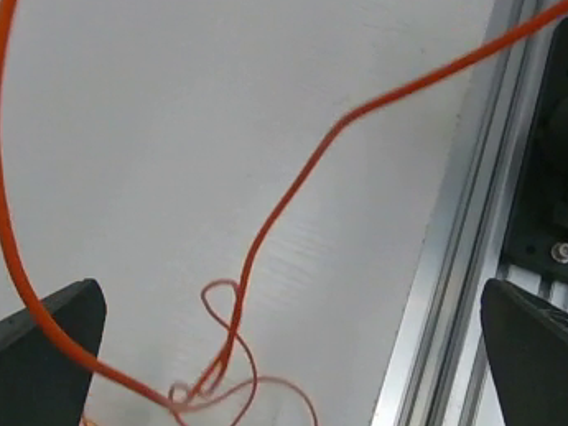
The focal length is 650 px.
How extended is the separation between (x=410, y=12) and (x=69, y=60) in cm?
24.4

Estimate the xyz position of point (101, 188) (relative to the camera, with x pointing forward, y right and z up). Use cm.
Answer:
(40.0, -11.6, 1.5)

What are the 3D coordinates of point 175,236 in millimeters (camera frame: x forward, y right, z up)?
(395, -69, -15)

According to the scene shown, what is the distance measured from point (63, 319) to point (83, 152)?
300 millimetres

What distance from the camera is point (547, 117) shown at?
17.25 inches

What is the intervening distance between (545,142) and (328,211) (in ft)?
0.51

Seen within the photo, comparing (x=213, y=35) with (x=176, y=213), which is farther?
(x=213, y=35)

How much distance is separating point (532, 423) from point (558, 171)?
1.134ft

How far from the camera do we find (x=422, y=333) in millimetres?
394

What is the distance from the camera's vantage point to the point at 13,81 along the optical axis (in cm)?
41.8

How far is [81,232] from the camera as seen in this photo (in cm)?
38.9

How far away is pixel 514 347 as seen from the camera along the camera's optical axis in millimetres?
128

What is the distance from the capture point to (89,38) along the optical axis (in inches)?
17.14

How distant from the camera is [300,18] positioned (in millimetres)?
461

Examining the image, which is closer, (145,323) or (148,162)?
(145,323)

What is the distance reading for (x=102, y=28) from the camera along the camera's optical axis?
1.441ft

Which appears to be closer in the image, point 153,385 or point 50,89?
point 153,385
